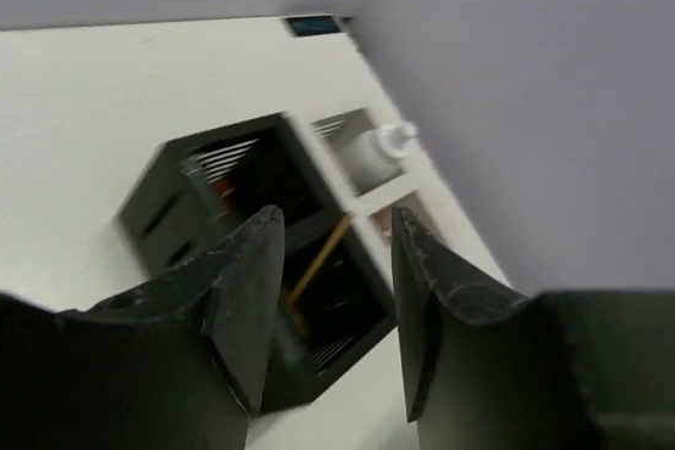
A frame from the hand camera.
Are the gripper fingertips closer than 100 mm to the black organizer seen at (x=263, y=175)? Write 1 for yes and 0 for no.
0
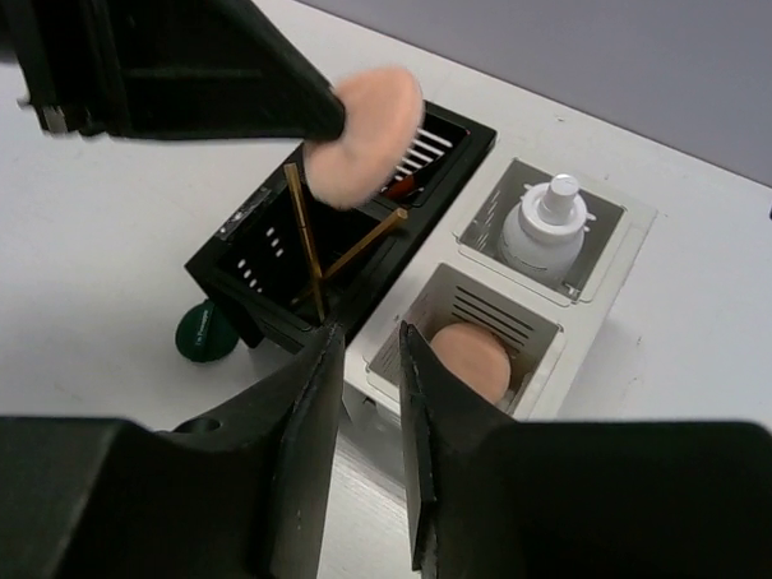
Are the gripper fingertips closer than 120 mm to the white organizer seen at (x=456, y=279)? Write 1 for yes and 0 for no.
0
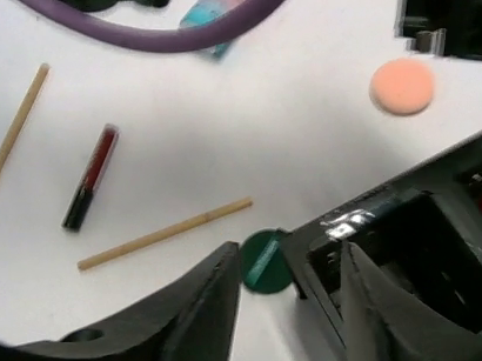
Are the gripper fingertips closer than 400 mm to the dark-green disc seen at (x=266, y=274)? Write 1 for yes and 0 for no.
1
